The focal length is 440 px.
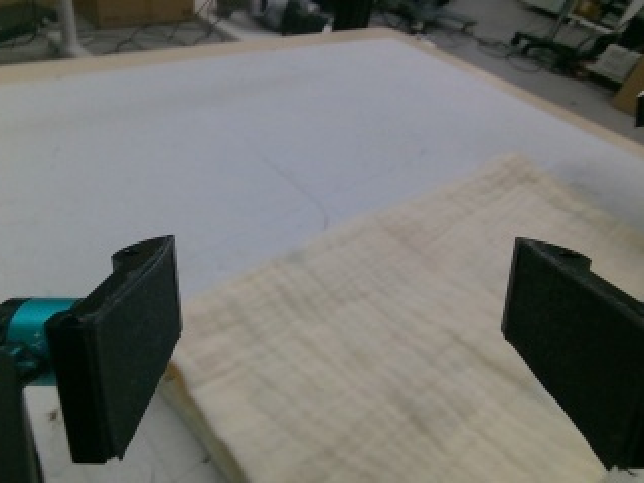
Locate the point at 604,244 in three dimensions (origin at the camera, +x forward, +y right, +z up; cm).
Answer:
(29.2, 18.3, -0.2)

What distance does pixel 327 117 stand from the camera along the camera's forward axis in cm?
34.5

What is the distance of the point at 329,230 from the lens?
0.24 meters

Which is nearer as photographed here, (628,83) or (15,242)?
(15,242)

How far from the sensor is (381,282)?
222 mm

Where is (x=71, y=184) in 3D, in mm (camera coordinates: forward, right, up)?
(225, -134, 31)

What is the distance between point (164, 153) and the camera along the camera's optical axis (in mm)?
264

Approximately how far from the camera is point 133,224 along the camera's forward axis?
0.21 m

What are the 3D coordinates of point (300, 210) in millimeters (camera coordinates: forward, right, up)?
(252, -13, 18)

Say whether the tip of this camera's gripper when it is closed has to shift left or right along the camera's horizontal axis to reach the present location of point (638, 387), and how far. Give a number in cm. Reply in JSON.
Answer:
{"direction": "right", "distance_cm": 4.2}

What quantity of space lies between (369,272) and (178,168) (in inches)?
5.08

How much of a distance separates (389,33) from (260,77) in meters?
0.31

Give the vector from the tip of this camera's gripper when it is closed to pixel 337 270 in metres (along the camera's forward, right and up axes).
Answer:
(0.108, 0.003, -0.007)

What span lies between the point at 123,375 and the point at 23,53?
2135mm

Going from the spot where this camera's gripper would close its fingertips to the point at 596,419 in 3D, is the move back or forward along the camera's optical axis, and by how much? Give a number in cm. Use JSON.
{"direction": "back", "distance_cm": 4.1}

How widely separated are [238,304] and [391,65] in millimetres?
371

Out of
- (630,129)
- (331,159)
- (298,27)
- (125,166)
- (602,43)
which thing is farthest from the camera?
(602,43)

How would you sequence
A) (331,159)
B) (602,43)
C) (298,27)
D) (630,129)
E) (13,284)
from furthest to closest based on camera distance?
(602,43), (630,129), (298,27), (331,159), (13,284)

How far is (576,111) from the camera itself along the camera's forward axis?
251.7 centimetres

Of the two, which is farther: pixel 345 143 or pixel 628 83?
pixel 628 83

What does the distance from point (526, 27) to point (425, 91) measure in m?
4.18

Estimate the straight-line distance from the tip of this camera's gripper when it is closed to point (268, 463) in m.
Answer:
0.08

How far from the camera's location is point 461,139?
367 mm

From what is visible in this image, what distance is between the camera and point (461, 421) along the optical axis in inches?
6.85

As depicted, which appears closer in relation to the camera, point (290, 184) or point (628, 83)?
point (290, 184)

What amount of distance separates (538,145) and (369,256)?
243mm

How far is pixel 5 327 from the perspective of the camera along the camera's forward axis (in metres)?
0.07
